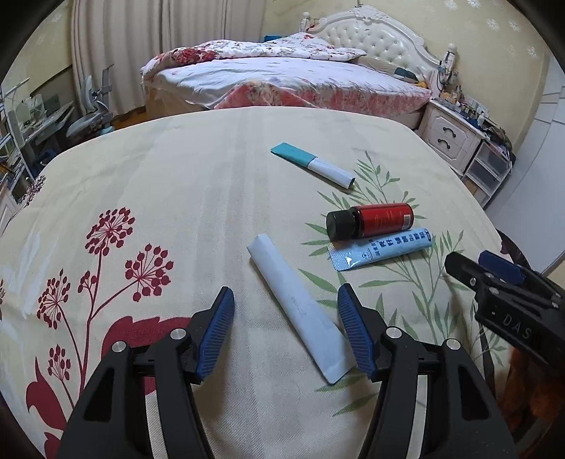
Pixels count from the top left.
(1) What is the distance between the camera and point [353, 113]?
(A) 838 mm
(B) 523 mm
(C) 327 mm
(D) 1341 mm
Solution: C
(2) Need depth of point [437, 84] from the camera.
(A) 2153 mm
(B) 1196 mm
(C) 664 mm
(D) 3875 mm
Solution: B
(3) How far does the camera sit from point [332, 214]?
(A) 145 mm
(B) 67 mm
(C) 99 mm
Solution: A
